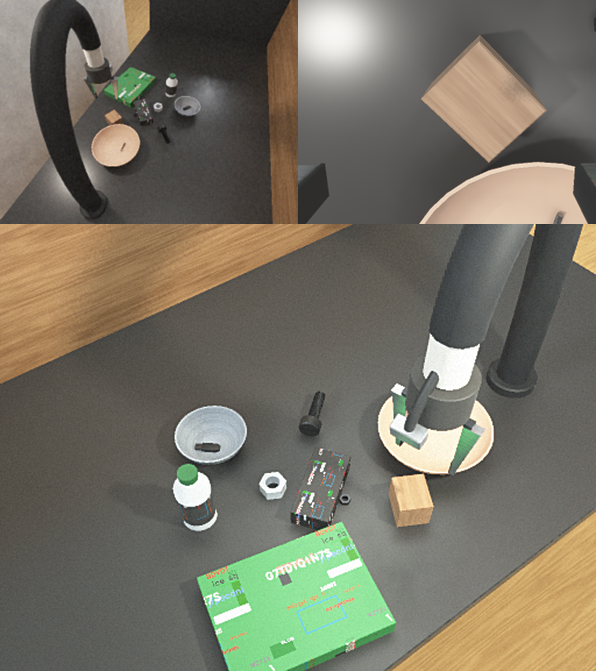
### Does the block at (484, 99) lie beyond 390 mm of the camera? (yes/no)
no

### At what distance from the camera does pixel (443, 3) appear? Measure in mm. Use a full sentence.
Along the camera's viewing axis, pixel (443, 3) is 240 mm out.

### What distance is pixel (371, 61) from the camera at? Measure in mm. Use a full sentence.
Pixel (371, 61) is at a depth of 259 mm.

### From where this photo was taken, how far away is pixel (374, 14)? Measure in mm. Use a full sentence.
Relative to the camera, pixel (374, 14) sits at a depth of 248 mm.

